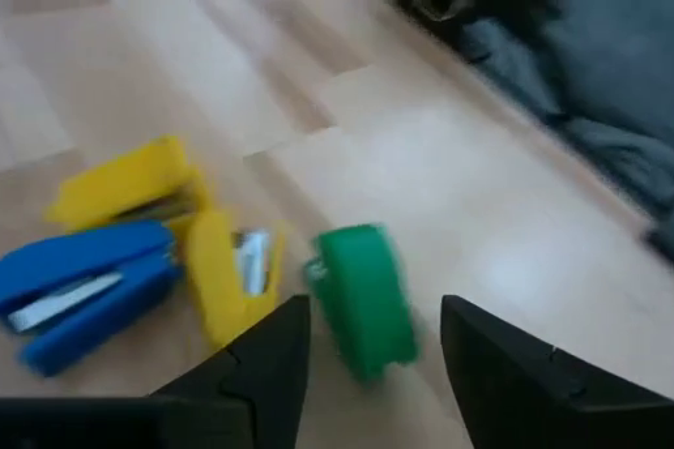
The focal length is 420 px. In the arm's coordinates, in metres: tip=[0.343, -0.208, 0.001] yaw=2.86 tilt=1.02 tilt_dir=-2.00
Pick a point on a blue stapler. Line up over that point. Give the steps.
Blue stapler: pixel (68, 289)
Where the gripper would land: (378, 312)
Error right in the image ≈ -0.071 m
Error up in the image ≈ -0.005 m, after correcting for the viewing angle (in raw pixels, the point is above the landing spot)
Image right, in the arm's axes = (cos(yaw), sin(yaw)) = (cos(2.86), sin(2.86)) = (-0.961, 0.278)
Image up, in the arm's axes = (-sin(yaw), cos(yaw)) = (-0.278, -0.961)
Move = error right × image right + error up × image up = -0.071 × (-0.961, 0.278) + (-0.005) × (-0.278, -0.961) = (0.070, -0.015) m
New position = tip + move = (0.343, -0.208) + (0.070, -0.015) = (0.413, -0.223) m
Distance to move = √(0.070² + (-0.015)²) = 0.072 m
Lined up already (within 0.02 m)? 0.072 ≥ 0.02, so no
